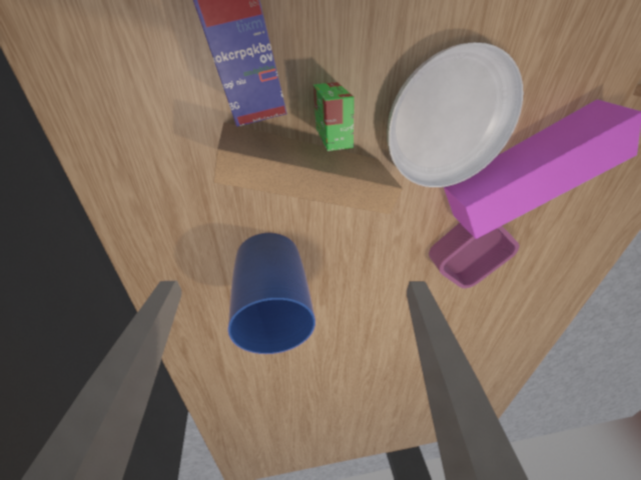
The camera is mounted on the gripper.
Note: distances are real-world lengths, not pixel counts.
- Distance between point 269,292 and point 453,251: 251mm
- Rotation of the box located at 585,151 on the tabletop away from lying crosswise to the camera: 30 deg
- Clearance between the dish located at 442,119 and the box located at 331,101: 44mm
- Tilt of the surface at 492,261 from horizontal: 89 deg
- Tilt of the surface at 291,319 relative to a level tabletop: 89 deg
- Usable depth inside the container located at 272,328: 109mm
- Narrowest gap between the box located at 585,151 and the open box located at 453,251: 11mm
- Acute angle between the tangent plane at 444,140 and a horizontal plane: 0 deg
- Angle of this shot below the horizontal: 52 deg
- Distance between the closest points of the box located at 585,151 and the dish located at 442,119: 12mm
